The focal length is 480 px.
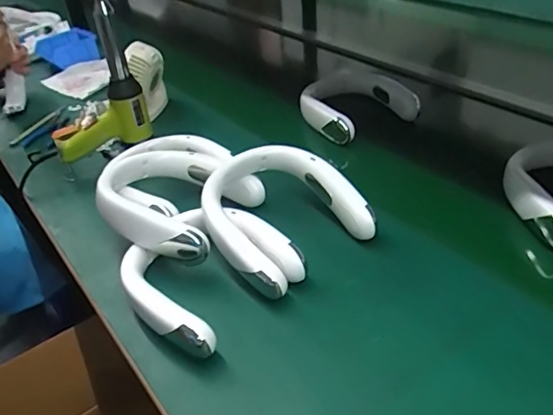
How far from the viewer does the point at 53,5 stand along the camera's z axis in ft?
4.675

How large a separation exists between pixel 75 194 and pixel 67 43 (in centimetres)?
44.8

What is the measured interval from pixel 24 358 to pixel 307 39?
3.859ft

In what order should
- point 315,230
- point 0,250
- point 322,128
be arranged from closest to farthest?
1. point 315,230
2. point 322,128
3. point 0,250

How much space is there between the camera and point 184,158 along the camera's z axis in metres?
0.740

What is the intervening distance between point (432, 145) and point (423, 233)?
1.510ft

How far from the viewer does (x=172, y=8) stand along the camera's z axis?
2.239m

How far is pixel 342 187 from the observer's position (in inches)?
25.58

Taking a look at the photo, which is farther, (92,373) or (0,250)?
(0,250)

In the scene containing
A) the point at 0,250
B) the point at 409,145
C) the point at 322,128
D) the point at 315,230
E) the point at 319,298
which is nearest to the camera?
the point at 319,298

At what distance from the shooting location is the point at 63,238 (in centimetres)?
70.6

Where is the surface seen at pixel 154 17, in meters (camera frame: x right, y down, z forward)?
(-0.560, -0.873, 2.218)

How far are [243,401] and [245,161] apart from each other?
1.045 ft

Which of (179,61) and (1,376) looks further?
(179,61)

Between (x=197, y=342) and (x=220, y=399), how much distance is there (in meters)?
0.065

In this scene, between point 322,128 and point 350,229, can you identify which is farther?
point 322,128

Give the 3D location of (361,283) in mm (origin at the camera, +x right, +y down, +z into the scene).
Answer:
(107, 95, 607)

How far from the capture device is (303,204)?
2.431 feet

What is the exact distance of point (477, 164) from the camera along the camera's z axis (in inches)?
43.90

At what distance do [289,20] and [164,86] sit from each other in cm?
92.0

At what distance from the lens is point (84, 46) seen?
1.082 meters

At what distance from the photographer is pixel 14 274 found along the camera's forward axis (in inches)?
38.00

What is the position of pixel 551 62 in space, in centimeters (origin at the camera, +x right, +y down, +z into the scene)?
(81.7, -43.1, 143.9)
